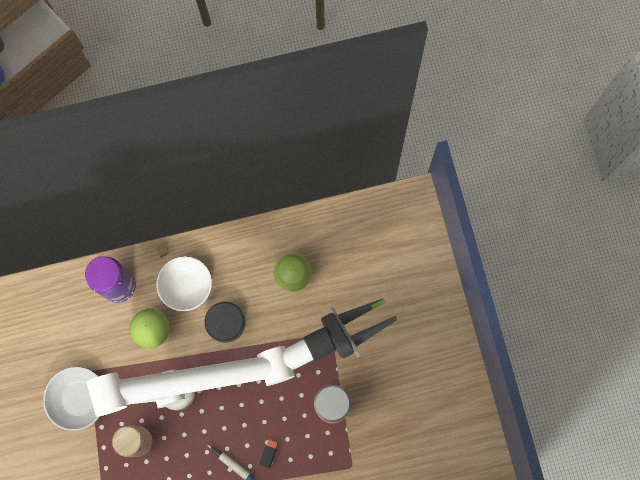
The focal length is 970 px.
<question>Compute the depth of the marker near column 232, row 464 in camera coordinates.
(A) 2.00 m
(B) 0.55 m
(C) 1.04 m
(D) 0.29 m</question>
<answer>(A)</answer>
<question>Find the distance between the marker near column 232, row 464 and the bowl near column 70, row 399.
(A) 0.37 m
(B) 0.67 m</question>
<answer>(A)</answer>
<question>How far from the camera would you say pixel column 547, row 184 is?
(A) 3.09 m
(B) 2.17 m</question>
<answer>(A)</answer>
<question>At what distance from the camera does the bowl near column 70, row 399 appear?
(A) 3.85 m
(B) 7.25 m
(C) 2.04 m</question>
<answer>(C)</answer>
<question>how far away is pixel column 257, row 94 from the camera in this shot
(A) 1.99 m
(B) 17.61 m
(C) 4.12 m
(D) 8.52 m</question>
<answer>(A)</answer>
